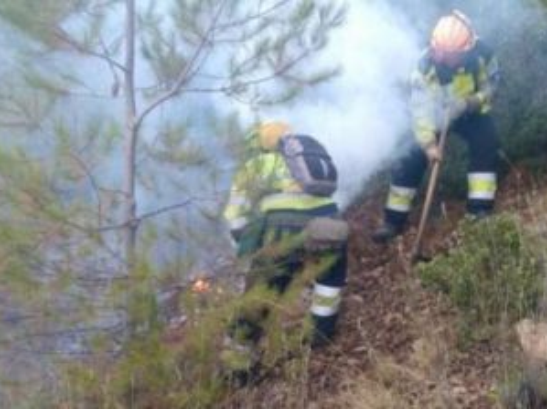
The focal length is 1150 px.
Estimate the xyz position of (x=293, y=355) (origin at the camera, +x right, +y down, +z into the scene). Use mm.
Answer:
(107, 808, 6134)

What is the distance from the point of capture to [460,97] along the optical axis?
694 centimetres

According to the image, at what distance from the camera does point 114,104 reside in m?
8.66

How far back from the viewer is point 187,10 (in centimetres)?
633

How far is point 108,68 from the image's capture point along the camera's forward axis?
6.91 meters

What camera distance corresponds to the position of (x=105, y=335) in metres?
5.81

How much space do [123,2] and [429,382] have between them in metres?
2.78

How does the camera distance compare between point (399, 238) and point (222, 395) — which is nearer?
point (222, 395)

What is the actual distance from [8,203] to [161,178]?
42.6 inches

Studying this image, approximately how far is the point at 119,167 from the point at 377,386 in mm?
2466

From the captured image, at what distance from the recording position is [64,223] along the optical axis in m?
5.84

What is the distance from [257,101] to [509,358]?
2.33 metres

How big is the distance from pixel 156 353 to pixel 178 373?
0.15m

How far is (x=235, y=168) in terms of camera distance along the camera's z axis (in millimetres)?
6258

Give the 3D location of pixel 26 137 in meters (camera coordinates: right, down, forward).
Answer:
(-1.31, -0.35, 6.05)

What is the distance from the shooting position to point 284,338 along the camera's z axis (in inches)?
225

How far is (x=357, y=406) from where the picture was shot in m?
5.13

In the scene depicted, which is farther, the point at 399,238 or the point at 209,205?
the point at 399,238

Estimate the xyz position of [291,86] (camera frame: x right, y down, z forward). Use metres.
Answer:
(0.10, -0.68, 6.60)

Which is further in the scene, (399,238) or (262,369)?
(399,238)

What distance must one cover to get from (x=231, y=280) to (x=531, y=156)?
2.88m
